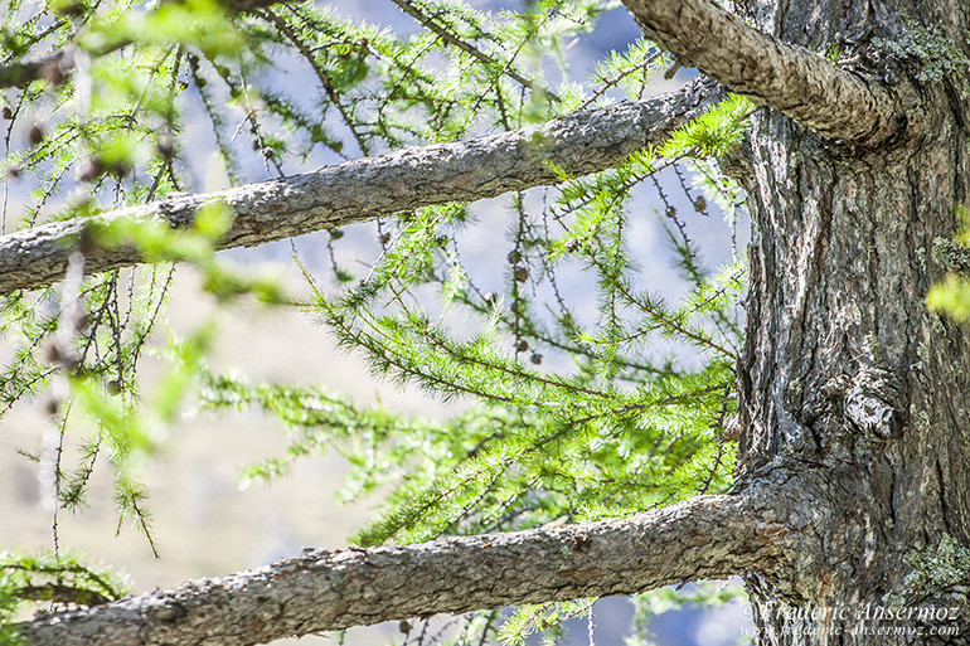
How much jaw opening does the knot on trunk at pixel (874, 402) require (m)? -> Looks like 0.080m.
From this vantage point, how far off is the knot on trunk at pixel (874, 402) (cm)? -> 155.1cm.
